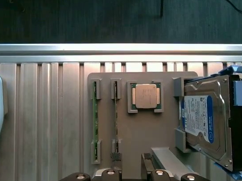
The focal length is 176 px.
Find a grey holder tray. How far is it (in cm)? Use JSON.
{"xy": [141, 132], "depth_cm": 32.3}
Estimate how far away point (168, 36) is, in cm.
122.7
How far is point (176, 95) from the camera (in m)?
0.317
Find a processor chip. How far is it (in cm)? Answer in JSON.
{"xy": [146, 96], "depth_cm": 31.2}
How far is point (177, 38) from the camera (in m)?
1.230
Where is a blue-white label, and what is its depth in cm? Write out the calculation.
Pixel: (205, 119)
Edge pixels: (198, 95), (198, 134)
Size in the image = 134 - 95 = 39 px
Actual size ≈ 5.5 cm
Depth = focal length * actual size / size in the image = 176 * 5.5 / 39 = 24.8 cm
